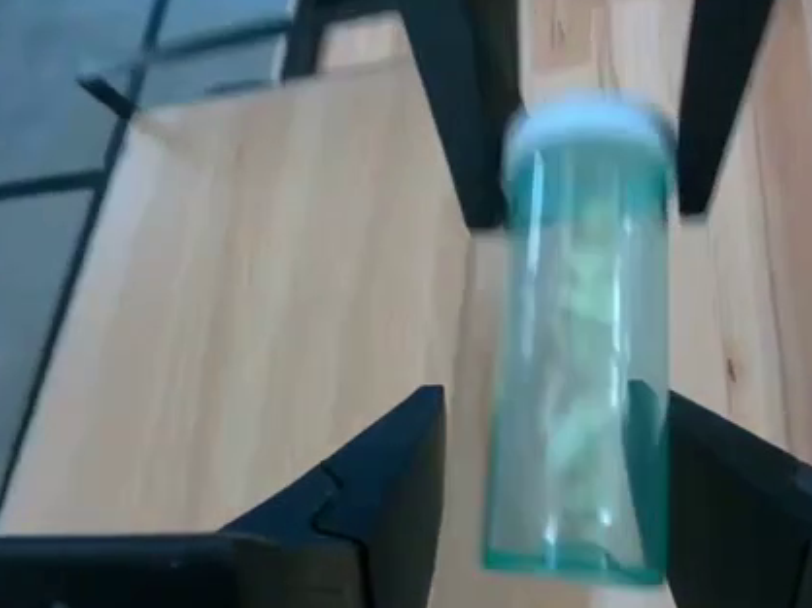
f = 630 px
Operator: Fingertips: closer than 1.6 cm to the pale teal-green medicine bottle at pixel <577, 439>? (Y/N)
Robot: N
